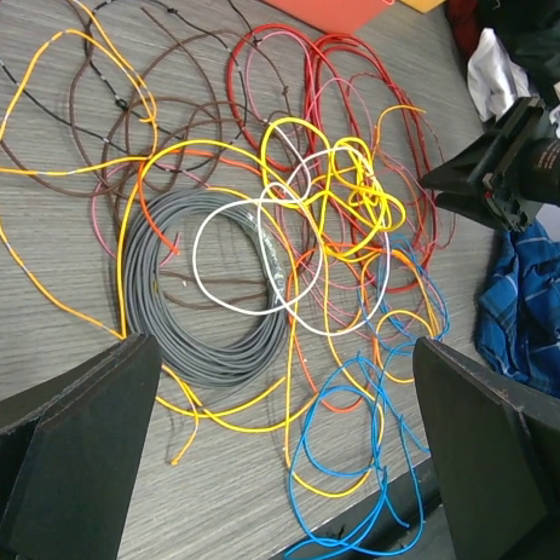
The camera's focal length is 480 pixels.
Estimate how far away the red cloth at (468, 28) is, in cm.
64.6
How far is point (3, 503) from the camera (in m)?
0.07
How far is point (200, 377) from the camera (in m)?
0.27
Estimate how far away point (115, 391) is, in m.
0.11
